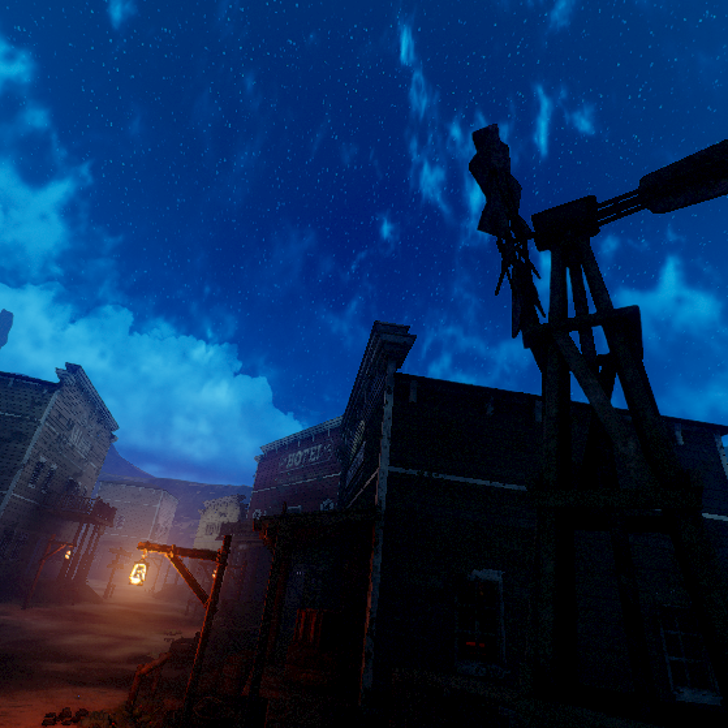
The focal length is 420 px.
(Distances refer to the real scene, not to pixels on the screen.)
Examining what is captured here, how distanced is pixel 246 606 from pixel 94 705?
35.4 ft

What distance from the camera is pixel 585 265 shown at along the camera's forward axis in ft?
15.3

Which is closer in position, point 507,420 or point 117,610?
point 507,420

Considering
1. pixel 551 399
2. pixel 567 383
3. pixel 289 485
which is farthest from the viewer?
pixel 289 485

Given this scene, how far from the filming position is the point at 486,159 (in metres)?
4.70

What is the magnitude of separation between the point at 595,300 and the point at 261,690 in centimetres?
793

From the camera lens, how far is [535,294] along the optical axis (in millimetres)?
6097

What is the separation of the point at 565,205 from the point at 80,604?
3038cm

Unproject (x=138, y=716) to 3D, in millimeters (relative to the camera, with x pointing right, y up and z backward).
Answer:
(-4128, -6468, -7236)

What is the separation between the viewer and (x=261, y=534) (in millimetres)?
9363

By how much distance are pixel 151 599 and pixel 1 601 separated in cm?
1364

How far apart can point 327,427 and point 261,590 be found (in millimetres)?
12185

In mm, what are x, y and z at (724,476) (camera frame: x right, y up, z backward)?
(8204, -2581, -9829)

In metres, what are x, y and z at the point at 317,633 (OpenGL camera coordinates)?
(-0.94, -5.38, -8.09)

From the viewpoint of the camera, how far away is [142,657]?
12.7m

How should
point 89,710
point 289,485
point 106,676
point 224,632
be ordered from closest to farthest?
1. point 89,710
2. point 106,676
3. point 224,632
4. point 289,485

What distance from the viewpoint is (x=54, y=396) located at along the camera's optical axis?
23.2 m

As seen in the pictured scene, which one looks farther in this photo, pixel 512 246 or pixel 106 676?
pixel 106 676

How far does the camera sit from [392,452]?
28.9ft

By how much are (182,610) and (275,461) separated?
11950mm

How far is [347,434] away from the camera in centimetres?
1741

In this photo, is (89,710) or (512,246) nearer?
(512,246)

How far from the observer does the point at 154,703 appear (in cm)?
827
